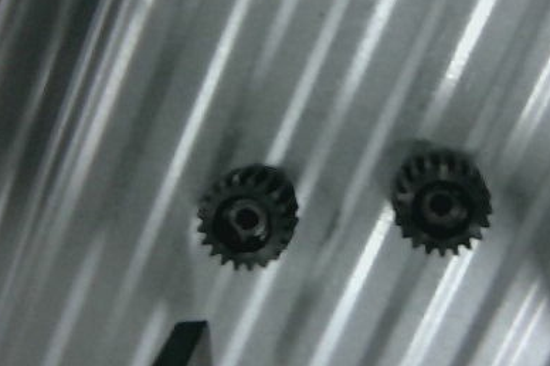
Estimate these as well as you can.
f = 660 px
> what in-plane offset gets the end effector aligned with the small black gear at (247, 214) in the wrist cam view
Answer in millimetres.
37 mm left, 32 mm up
> What is the depth value of the small black gear at (247, 214)? Answer in millimetres.
148 mm
